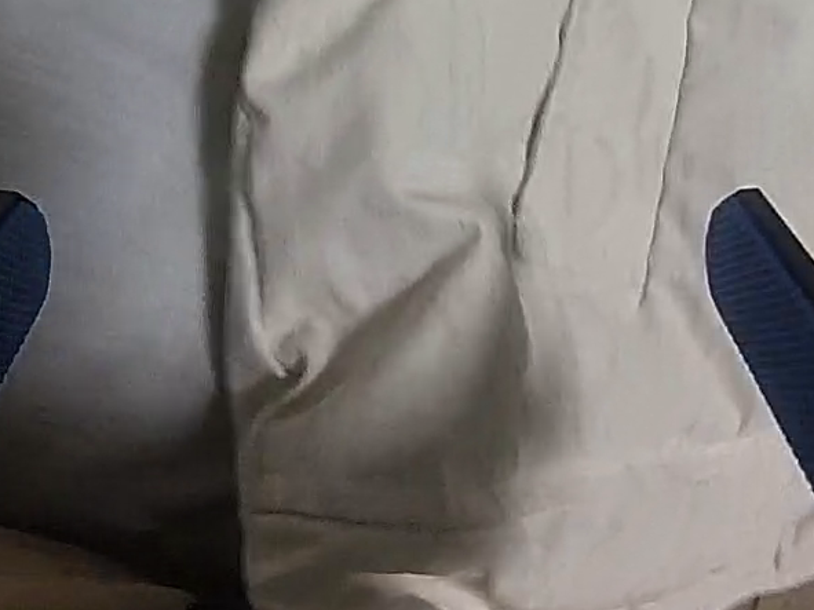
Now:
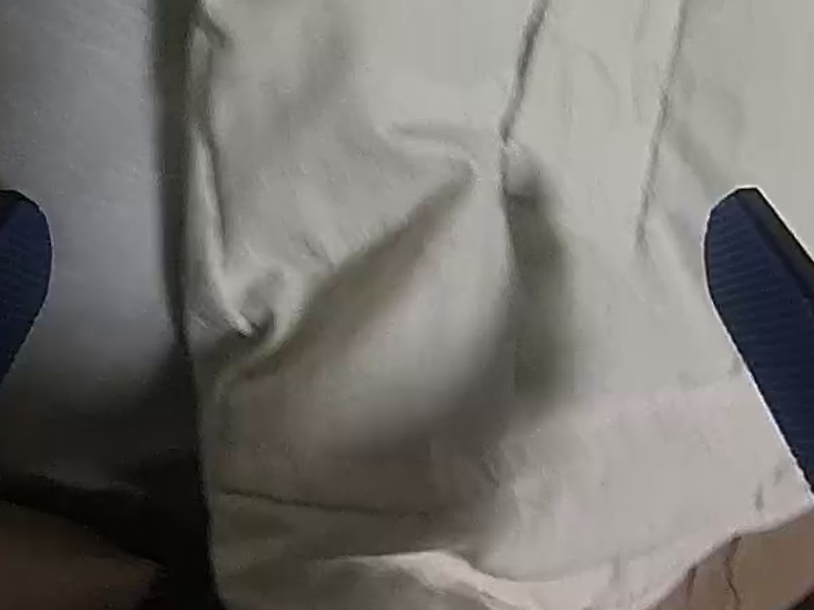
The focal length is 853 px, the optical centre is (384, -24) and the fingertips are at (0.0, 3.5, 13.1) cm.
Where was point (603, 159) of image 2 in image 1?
[607, 228]
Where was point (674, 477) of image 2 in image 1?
[686, 525]
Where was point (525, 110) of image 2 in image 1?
[533, 185]
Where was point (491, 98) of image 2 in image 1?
[500, 172]
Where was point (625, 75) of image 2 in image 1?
[627, 152]
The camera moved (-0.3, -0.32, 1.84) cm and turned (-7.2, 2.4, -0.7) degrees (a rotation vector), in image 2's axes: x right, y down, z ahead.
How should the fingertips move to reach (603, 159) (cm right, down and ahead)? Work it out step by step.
Match in image 1: (607, 228)
Lens distortion: too large to triangulate
Depth by eye ≈ 15.6 cm
Right of the camera ≈ 4.2 cm
Down from the camera ≈ 3.5 cm
From the fingertips = (right, down, depth) − fingertips = (4.2, 3.5, 15.6) − (0.0, 3.5, 13.1) = (4.2, 0.0, 2.5) cm
Between the fingers? no
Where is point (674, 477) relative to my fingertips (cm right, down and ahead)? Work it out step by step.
Match in image 1: (686, 525)
Lens distortion: too large to triangulate
Depth by eye ≈ 14.7 cm
Right of the camera ≈ 6.0 cm
Down from the camera ≈ 10.4 cm
From the fingertips = (right, down, depth) − fingertips = (6.0, 10.4, 14.7) − (0.0, 3.5, 13.1) = (6.0, 6.9, 1.6) cm
Between the fingers? no
